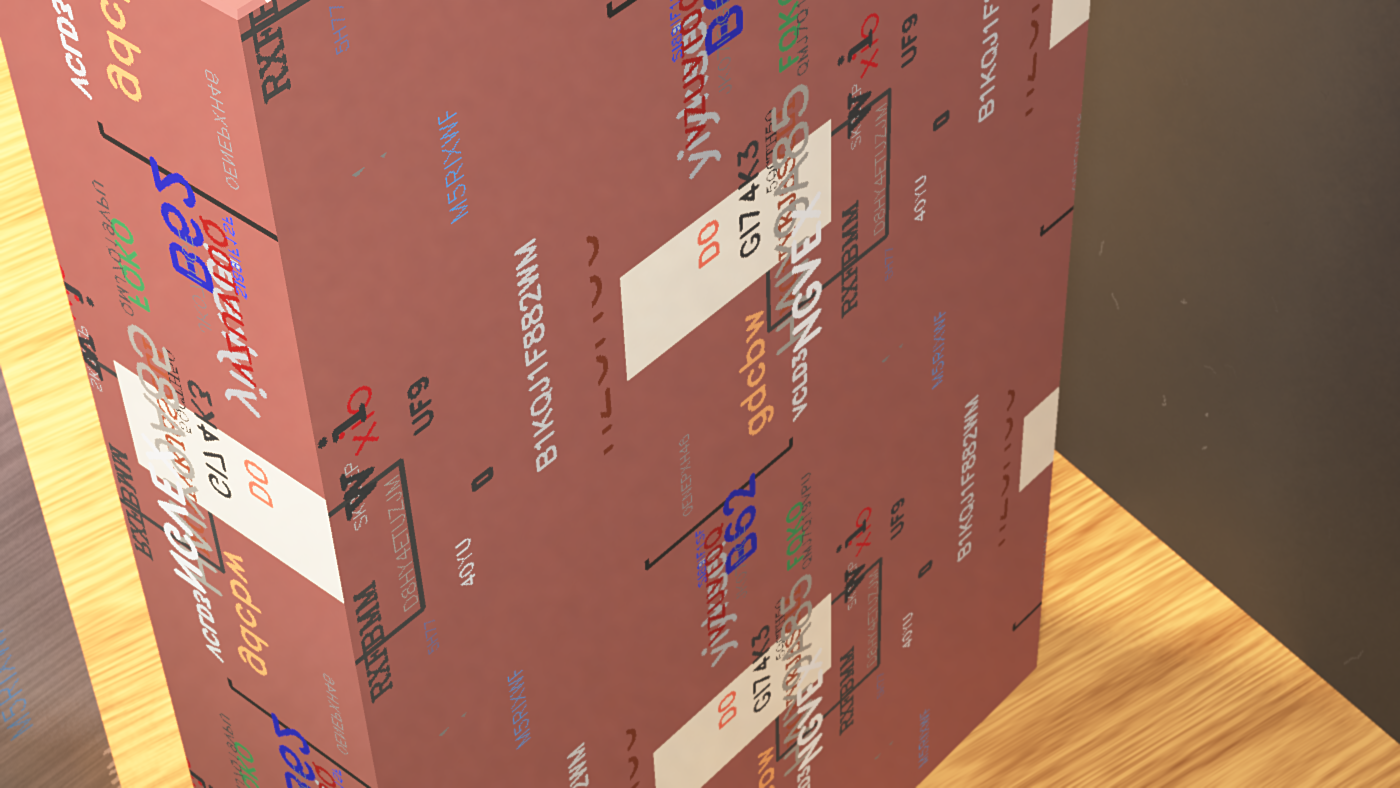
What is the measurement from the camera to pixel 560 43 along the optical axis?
37.5 centimetres

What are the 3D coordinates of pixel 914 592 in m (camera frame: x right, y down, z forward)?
(0.044, 0.041, 0.548)

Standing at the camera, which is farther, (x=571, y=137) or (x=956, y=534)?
(x=956, y=534)

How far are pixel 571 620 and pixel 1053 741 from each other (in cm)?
19.2

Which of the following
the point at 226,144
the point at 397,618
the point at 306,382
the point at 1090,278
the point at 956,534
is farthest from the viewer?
the point at 1090,278

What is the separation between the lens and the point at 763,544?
0.49 m

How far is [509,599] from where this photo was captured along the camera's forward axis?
429 mm

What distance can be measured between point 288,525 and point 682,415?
0.261 feet

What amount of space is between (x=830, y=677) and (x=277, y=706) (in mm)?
139

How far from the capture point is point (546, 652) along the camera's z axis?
445 mm

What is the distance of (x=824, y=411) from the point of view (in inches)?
19.03

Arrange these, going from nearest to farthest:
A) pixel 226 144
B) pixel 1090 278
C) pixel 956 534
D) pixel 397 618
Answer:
1. pixel 226 144
2. pixel 397 618
3. pixel 956 534
4. pixel 1090 278

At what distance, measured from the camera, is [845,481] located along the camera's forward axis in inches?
19.77

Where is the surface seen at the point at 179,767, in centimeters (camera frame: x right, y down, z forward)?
(-11.8, 8.5, 60.7)

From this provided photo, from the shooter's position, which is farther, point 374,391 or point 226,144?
point 374,391

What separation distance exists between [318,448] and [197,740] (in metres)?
0.11

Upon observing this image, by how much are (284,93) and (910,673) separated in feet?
0.88

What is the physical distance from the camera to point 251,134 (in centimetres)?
33.6

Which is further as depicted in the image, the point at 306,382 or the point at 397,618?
the point at 397,618

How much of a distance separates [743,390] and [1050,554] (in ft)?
0.68

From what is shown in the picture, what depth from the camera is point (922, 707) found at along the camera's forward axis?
0.58m

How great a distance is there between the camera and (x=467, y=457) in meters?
0.40

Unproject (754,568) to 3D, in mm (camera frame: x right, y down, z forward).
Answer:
(10, 32, 489)
